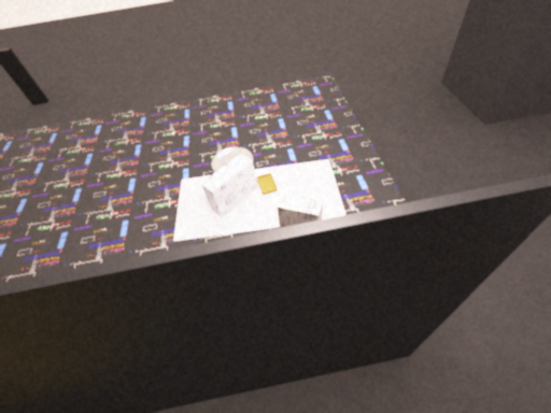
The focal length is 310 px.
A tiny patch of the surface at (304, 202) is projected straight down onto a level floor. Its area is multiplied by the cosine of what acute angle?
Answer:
0°
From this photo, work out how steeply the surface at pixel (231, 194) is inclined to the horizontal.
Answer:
90°
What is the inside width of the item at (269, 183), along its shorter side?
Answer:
5 cm
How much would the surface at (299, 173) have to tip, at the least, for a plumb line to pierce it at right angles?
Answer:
0°
